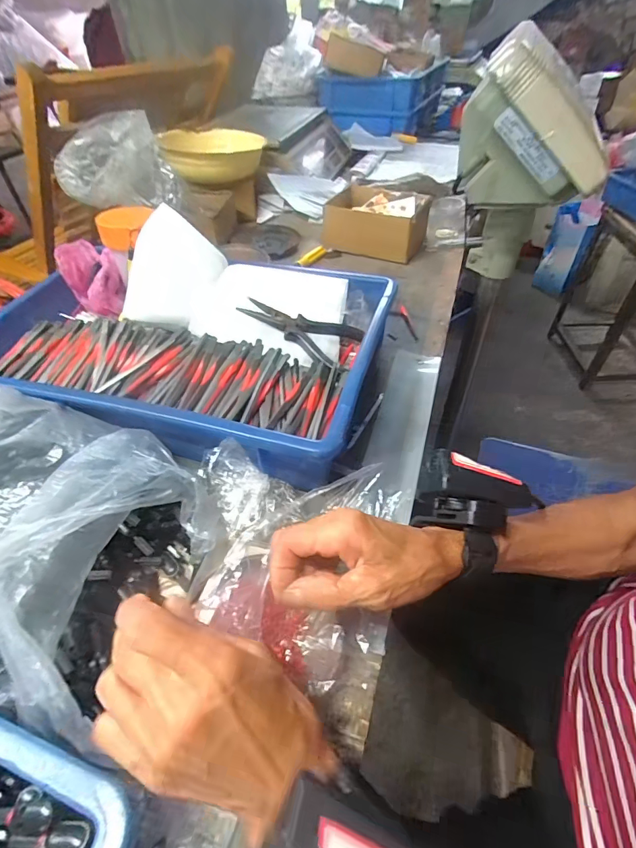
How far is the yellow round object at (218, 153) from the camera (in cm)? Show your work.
Edge pixels: (157, 144), (266, 144)
True size ≈ 19.9 cm
Size in pixels = 266 - 157 = 109 px
Focal length ≈ 430 px
Distance from the camera = focal length * true size / size in pixels = 430 * 19.9 / 109 = 78.5 cm
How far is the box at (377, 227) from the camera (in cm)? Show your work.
Edge pixels: (323, 212), (426, 231)
True size ≈ 17.3 cm
Size in pixels = sqrt((426 - 323)^2 + (231 - 212)^2) = 105 px
Distance from the camera = focal length * true size / size in pixels = 430 * 17.3 / 105 = 70.8 cm
